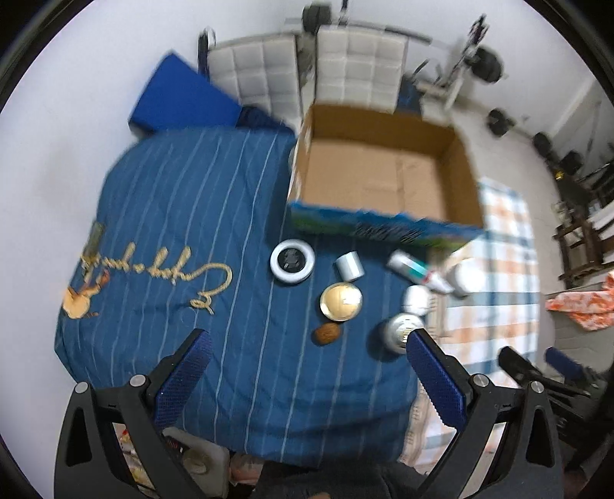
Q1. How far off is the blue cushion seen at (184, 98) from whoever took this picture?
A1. approx. 0.553 m

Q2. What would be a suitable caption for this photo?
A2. Small items and a box on a bed

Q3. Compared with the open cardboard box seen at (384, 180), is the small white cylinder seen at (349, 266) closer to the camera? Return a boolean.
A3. true

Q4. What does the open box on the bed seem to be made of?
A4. Brown cardboard

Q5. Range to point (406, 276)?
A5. approx. 0.381 m

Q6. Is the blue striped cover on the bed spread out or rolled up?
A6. It is spread out across the bed.

